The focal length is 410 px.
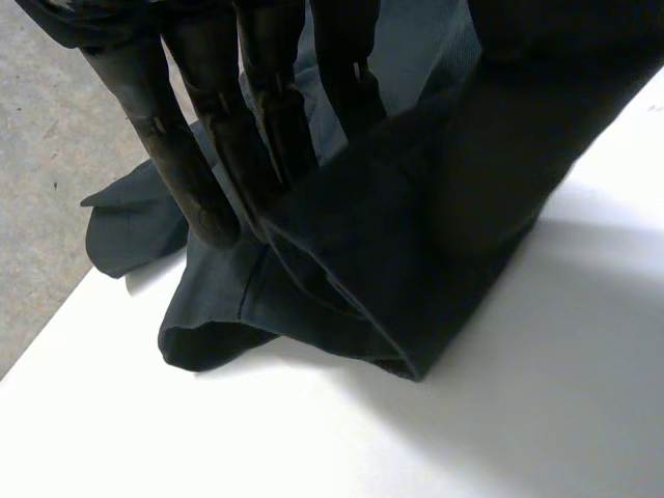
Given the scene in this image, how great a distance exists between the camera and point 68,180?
54.5 cm

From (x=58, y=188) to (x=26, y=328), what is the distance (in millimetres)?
196

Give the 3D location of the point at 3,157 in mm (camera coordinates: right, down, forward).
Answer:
(-411, -119, 504)

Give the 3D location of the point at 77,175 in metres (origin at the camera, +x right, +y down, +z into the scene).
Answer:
(-0.347, -0.104, 0.549)

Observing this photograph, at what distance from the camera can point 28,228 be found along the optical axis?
530 mm

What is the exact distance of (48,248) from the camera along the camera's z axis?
1.791 feet

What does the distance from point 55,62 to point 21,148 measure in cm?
11.8

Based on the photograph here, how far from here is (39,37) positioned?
504 mm

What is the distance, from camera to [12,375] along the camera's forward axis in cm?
50.8

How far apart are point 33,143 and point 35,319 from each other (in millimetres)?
235

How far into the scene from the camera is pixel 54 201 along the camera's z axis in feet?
1.773

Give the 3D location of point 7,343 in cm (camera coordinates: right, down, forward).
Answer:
(-43.5, 12.3, 54.0)

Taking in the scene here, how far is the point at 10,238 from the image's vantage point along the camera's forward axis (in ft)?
1.713

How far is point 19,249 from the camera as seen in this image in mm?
529

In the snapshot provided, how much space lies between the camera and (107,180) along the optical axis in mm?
569
